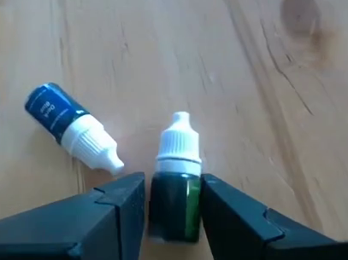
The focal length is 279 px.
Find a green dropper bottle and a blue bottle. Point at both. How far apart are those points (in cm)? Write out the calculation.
Green dropper bottle: pixel (176, 192), depth ≈ 9.6 cm
Blue bottle: pixel (61, 117), depth ≈ 10.9 cm
Offset in the image plane ≈ 5.1 cm
Depth offset = 10.9 - 9.6 = 1.3 cm
Straight-line distance = √(offset in the image plane² + depth offset²) = √(5.1² + 1.3²) = 5.3 cm
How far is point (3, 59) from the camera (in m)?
0.145
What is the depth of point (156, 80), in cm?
12.8
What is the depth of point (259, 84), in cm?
12.0
